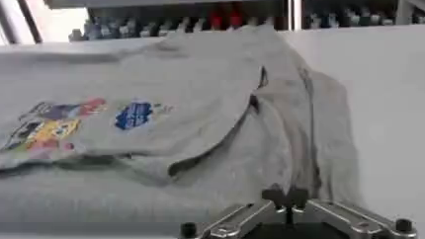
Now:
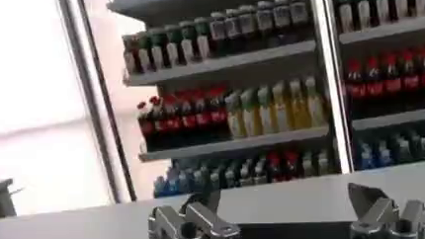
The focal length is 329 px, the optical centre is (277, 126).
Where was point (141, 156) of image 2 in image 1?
[47, 0]
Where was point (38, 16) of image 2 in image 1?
out of view
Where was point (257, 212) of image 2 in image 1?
[217, 60]
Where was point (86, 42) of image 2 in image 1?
out of view
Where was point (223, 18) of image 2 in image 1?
out of view
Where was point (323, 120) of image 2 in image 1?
out of view
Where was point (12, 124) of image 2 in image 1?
out of view
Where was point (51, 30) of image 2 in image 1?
out of view
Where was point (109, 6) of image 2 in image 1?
out of view
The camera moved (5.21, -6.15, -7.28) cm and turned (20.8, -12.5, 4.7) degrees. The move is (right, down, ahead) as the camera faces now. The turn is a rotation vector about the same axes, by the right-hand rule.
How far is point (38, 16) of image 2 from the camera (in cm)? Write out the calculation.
Same point in image 1: out of view, so can't triangulate
Estimated depth: about 214.7 cm
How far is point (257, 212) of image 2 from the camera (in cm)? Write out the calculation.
Same point in image 1: (217, 60)
Lens distortion: small
Without the rotation = (217, 60) rotated by (-20.8, 12.5, -4.7) degrees = (290, 183)
Shift in x = 290 - 257 = 33 px
Pixels from centre = 290 - 277 = 13 px
Depth = (focal length * move right - pixels from centre * move ahead) / shift = (329 * 5.21 - 13 * (-7.28)) / 33 = (1714.09 - (-94.64)) / 33 = 1808.73 / 33 = 54.8 cm
